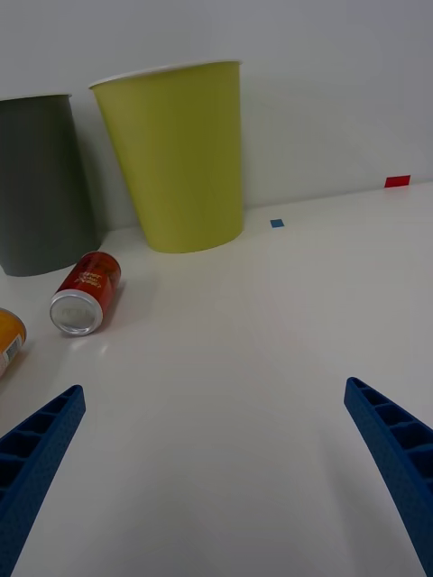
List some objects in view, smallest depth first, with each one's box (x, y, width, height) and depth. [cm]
- red soda can: [50, 252, 71, 83], 33.7 cm
- yellow-green bin: [89, 60, 154, 192], 42.5 cm
- dark gray bin: [0, 95, 100, 181], 49.8 cm

